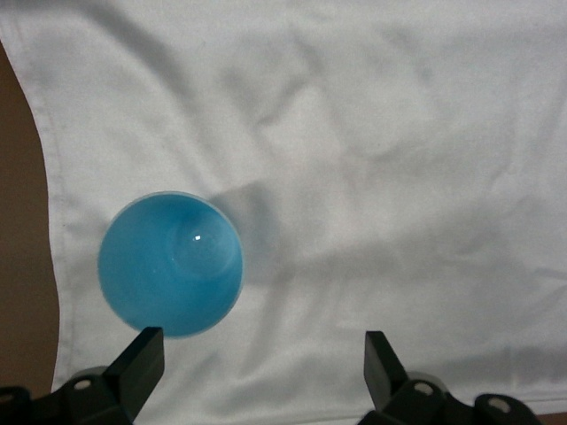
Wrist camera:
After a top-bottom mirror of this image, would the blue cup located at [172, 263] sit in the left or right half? left
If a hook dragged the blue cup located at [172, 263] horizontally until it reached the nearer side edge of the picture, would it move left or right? left
